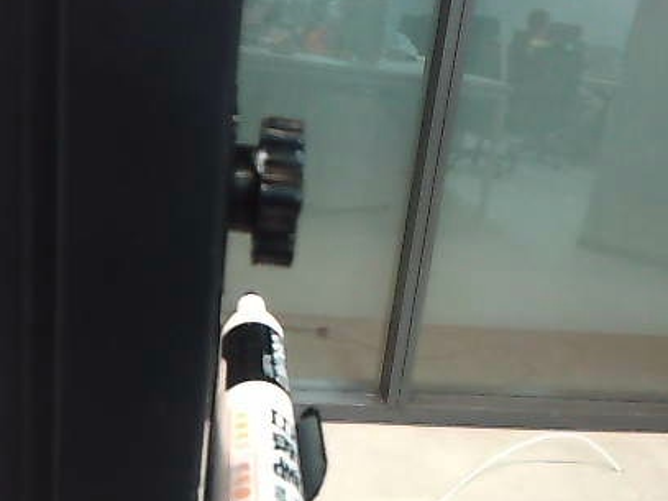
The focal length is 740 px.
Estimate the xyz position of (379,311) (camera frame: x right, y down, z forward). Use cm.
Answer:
(10.9, 14.4, 175.5)

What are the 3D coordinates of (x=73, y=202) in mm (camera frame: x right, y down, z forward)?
(-33, -6, 98)

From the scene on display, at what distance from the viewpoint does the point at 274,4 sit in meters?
1.515

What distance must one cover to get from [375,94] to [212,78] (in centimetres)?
153.4

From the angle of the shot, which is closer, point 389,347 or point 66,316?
point 66,316

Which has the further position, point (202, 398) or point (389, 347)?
point (389, 347)

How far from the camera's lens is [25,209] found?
10.0cm

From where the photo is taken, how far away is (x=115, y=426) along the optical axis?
0.107 meters

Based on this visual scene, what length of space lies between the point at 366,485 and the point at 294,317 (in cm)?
41.9

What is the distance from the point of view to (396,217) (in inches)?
66.36

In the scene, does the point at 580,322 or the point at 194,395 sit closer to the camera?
the point at 194,395

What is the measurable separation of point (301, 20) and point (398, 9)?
0.198 meters

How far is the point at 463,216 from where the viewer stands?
5.541 ft

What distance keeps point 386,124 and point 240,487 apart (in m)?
1.538

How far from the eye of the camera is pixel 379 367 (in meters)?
1.802

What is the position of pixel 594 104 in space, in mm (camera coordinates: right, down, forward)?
(572, -319, 1642)

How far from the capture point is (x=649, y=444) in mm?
1851

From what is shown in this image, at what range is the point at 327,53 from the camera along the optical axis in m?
1.557

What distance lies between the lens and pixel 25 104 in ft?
0.315

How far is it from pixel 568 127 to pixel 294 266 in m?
0.684

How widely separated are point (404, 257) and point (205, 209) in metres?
1.608
